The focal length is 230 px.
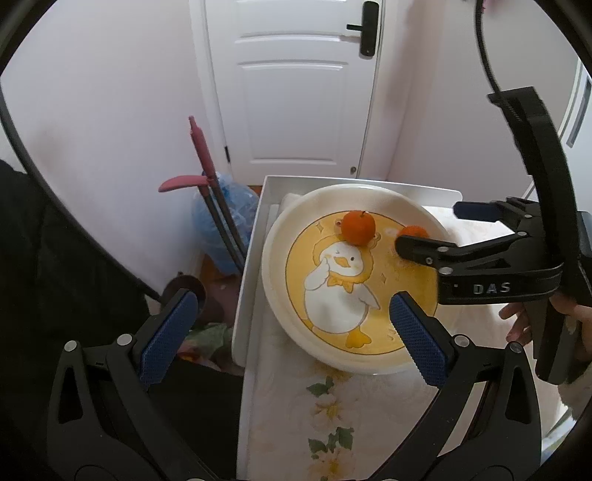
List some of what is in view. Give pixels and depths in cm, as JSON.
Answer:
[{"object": "white tray", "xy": [255, 237], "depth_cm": 20.3}, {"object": "floral cloth", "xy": [333, 407], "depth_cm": 13.7}]

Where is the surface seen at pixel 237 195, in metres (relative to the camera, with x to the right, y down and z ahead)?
(-0.206, -0.111, 0.791)

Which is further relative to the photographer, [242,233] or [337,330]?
[242,233]

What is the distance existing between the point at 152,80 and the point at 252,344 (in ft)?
2.64

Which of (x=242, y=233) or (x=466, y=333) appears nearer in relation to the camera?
(x=466, y=333)

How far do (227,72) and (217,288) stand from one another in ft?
3.26

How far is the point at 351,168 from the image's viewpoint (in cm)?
126.2

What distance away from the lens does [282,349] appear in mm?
168

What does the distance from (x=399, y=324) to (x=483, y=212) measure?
0.510 ft

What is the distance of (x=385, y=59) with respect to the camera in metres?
0.74

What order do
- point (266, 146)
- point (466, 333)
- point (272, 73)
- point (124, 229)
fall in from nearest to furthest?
point (466, 333) → point (124, 229) → point (272, 73) → point (266, 146)

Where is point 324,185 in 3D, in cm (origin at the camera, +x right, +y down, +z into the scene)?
(3.4, -4.7, 25.8)

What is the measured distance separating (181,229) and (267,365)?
0.85m

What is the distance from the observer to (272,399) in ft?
0.46

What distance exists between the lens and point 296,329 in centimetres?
15.2

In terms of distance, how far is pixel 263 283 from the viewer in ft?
0.57

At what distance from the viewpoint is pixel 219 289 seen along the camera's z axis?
95.9cm

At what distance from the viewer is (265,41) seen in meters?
0.73
